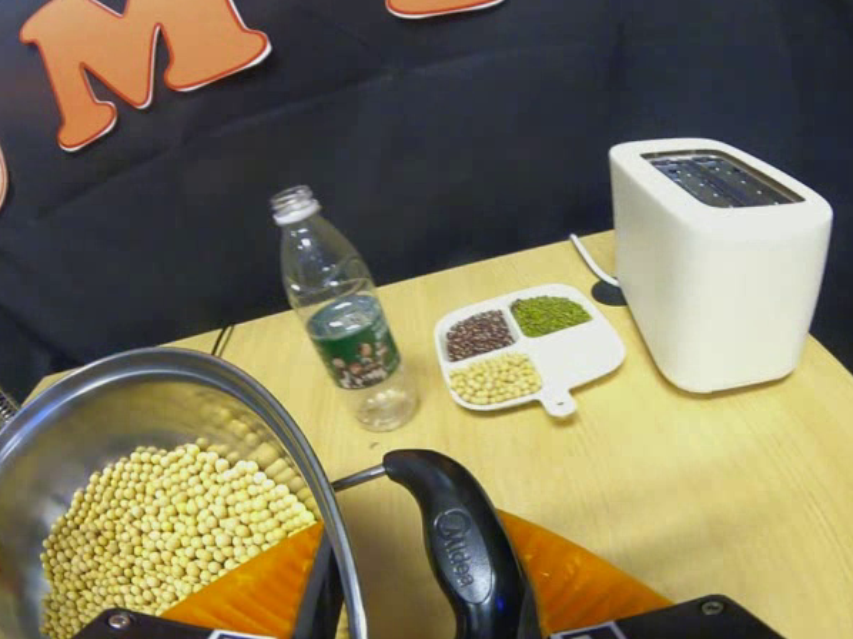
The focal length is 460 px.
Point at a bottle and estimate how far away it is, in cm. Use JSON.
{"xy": [330, 288], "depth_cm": 28.7}
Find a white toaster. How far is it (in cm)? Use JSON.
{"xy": [718, 217], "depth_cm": 20.6}
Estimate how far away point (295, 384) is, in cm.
45.5
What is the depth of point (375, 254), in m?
0.628
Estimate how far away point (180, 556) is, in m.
0.167
